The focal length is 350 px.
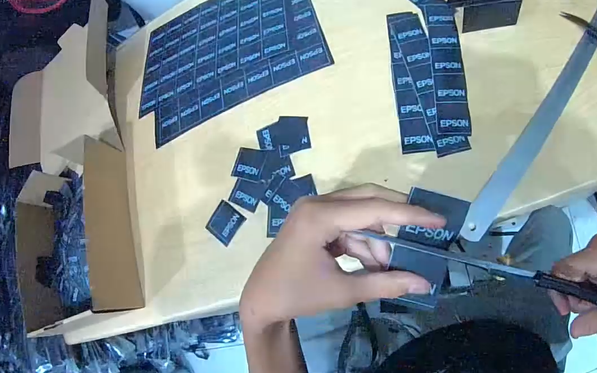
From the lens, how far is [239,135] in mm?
458

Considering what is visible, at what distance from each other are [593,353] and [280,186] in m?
1.190

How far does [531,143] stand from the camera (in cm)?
31.9

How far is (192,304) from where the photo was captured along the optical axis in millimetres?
432

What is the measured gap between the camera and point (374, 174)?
1.245 feet

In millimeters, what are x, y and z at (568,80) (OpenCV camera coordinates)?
(320, -143, 315)

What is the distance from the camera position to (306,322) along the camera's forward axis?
0.643 meters

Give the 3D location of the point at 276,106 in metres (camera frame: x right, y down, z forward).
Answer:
(-0.031, -0.105, 0.450)

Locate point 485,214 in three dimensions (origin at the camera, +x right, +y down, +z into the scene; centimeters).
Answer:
(19.4, 2.6, 32.4)

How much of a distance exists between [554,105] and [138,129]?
0.612 meters

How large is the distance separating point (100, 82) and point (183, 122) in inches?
8.30

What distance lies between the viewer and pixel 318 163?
406 mm

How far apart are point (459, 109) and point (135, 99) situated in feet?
1.744

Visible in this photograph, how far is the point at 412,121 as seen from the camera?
0.377 meters

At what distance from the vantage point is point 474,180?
33.4 cm

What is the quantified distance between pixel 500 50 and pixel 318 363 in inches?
22.43

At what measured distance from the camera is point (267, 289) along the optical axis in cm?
21.9

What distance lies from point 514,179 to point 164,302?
474mm
